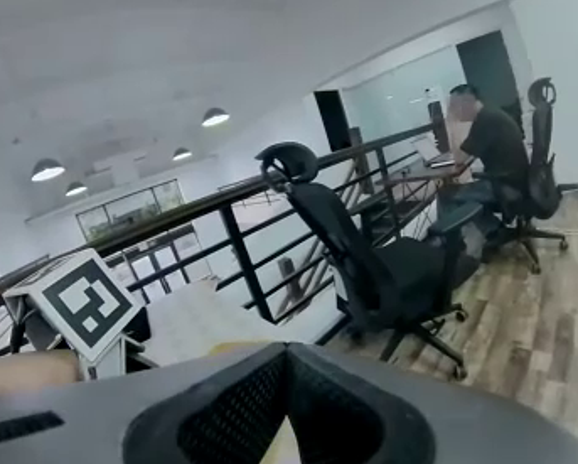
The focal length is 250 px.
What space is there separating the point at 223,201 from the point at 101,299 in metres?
1.071

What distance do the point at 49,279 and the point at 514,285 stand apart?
1996 mm

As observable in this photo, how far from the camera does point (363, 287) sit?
3.127 ft

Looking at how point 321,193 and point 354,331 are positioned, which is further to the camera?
point 354,331

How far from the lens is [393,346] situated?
3.827 ft

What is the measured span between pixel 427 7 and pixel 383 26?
0.661 meters

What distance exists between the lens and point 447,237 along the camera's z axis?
80.2 cm

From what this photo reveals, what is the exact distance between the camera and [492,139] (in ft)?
4.372

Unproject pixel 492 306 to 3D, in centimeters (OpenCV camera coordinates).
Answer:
(119.3, 44.3, 124.2)

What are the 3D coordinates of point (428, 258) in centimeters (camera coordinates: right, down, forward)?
(67.9, 13.4, 114.9)

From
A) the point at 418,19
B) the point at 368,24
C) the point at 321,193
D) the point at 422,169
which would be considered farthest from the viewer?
the point at 368,24

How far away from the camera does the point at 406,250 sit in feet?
4.323

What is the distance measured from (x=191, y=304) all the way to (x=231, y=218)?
1.896 feet

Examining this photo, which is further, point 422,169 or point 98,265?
point 422,169

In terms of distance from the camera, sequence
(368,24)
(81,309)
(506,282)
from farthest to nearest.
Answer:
(368,24) → (506,282) → (81,309)

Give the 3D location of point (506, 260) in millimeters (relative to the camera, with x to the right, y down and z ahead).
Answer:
(1605, 224, 1555)

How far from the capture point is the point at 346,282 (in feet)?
3.283

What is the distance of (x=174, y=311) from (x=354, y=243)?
0.596 m

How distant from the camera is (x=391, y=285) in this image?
860 millimetres

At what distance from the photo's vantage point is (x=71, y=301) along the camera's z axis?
14.8 centimetres

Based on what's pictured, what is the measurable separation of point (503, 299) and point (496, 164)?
850mm

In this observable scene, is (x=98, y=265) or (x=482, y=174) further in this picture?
(x=482, y=174)

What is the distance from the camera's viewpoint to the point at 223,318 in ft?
2.012
